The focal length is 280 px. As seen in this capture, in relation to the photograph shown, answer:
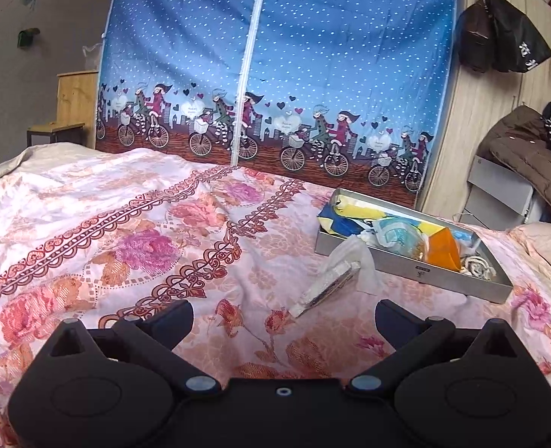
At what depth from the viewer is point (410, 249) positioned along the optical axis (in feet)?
1.307

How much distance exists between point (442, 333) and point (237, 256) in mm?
301

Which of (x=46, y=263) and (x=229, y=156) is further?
(x=229, y=156)

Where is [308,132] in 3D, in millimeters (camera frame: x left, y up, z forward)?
(-130, 363, 1074)

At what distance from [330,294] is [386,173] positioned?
3.243 ft

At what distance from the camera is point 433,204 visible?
3.895 feet

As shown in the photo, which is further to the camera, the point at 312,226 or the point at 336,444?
the point at 312,226

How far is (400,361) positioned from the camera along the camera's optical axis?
6.5 centimetres

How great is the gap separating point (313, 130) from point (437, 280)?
83.5cm

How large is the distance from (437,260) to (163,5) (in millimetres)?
1383

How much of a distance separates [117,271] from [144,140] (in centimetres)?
106.2

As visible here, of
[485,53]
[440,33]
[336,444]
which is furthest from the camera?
[440,33]

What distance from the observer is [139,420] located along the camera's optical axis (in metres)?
0.042

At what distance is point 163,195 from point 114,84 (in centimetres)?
103.1

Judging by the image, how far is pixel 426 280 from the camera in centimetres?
38.4

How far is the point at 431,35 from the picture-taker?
0.876 m

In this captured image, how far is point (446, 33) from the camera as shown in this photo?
33.88 inches

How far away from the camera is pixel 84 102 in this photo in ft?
4.118

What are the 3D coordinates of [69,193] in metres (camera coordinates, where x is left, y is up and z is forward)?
(0.390, 0.061, 0.428)

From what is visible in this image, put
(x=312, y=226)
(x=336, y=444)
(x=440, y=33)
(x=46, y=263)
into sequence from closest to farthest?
(x=336, y=444) < (x=46, y=263) < (x=312, y=226) < (x=440, y=33)

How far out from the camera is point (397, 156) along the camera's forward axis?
111.7 cm

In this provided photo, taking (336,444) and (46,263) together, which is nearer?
(336,444)

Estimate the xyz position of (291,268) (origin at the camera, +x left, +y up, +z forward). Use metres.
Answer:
(-0.021, -0.058, 0.366)
